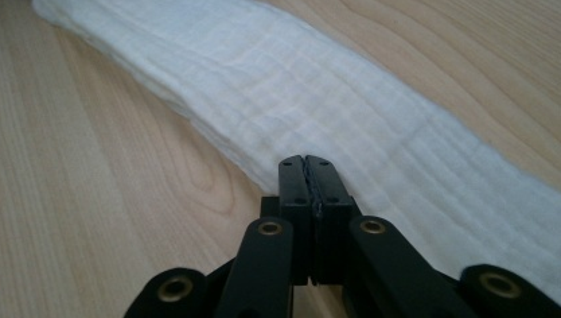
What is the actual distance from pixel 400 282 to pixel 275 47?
0.119 metres

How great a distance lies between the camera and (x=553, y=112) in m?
0.123

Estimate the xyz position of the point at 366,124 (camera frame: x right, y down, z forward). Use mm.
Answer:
(37, -15, 127)

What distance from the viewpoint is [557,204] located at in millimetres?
108

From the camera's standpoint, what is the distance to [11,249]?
0.119 m

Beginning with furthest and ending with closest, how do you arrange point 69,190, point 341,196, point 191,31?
point 191,31 > point 69,190 > point 341,196

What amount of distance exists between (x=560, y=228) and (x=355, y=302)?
0.293 feet

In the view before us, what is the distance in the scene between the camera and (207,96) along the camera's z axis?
0.400ft

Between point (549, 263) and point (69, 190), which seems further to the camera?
point (69, 190)

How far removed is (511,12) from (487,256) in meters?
0.124

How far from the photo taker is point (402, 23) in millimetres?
150

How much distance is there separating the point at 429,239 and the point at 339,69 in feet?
0.267

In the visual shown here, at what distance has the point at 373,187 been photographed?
9.9 cm

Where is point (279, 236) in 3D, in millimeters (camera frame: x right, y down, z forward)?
(0, 18, 66)

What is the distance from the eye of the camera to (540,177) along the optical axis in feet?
0.368

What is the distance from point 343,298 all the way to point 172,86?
11.5cm

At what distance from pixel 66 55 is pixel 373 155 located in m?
0.174

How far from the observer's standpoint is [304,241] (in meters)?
0.076

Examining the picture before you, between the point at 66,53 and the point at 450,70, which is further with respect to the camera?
the point at 66,53

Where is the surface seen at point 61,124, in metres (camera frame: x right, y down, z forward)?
(-0.109, -0.017, 0.143)

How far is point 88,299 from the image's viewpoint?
0.356 ft

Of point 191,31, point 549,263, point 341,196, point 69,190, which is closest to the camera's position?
point 341,196

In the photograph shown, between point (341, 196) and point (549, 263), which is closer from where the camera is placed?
point (341, 196)
